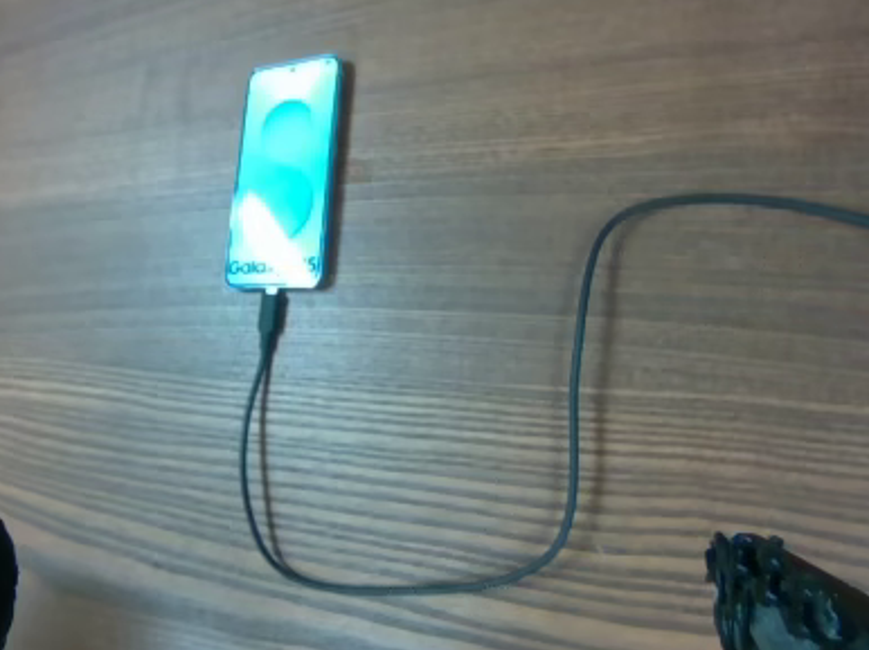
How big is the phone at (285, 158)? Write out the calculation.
Real size ≈ 14.4 cm
Edge pixels: (274, 285), (294, 61)
Apparent size = √((294 − 274)² + (285 − 61)²) = 225 px
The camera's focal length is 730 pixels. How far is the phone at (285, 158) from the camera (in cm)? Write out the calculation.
Distance from the camera = focal length × real size / apparent size = 730 × 14.4 / 225 = 46.7 cm
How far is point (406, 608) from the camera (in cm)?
36.9
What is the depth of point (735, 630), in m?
0.091
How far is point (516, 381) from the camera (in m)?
0.368
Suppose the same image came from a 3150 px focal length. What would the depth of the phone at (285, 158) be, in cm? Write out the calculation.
Distance from the camera = focal length × real size / apparent size = 3150 × 14.4 / 225 = 201.6 cm
